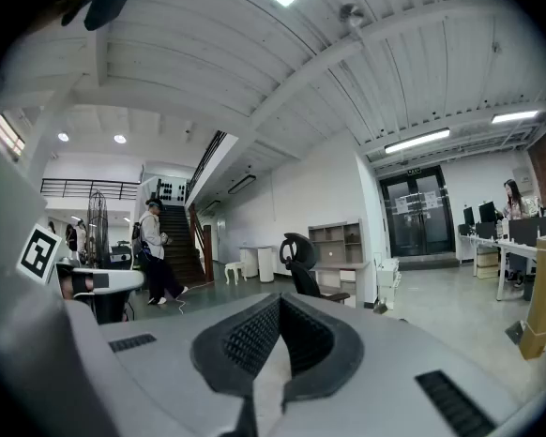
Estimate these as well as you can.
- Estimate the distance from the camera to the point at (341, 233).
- Approx. 2.07 metres.
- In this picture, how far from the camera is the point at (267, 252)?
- Approx. 2.94 metres.
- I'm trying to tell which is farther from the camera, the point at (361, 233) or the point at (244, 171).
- The point at (244, 171).
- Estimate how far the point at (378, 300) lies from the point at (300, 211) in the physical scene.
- Approx. 2.10 metres.
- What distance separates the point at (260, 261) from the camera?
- Approx. 2.91 metres.
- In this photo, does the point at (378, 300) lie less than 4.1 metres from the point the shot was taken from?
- Yes.
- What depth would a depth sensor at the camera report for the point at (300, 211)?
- Approx. 2.77 metres.
